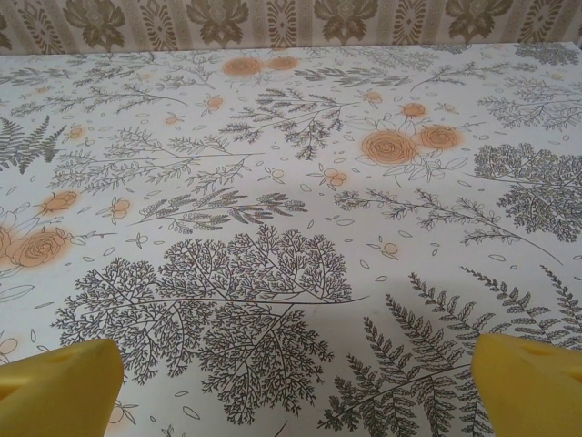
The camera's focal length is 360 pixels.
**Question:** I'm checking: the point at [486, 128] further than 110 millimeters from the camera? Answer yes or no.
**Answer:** yes

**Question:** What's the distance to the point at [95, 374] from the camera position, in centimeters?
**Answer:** 8.2 centimeters

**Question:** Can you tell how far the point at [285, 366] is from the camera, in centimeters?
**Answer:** 16.4 centimeters

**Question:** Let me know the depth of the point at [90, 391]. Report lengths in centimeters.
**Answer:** 8.1 centimeters

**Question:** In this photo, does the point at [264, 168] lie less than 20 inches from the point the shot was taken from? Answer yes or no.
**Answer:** yes

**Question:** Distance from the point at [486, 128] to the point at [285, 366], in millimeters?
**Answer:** 235 millimeters

